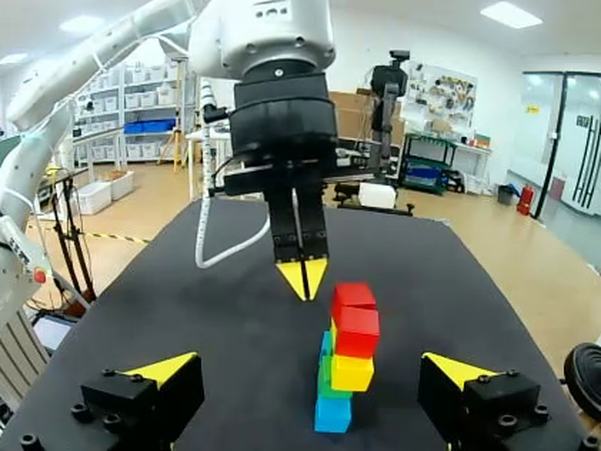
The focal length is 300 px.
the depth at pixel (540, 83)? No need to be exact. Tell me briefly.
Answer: Maybe 313 centimetres.
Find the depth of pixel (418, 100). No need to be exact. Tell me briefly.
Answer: Looks like 399 centimetres.
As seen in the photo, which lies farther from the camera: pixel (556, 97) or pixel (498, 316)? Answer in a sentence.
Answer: That would be pixel (556, 97).
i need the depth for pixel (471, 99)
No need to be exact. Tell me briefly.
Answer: Around 384 centimetres.
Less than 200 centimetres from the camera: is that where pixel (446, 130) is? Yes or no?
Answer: no
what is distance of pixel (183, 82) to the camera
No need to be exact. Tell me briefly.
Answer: Close to 384 centimetres.
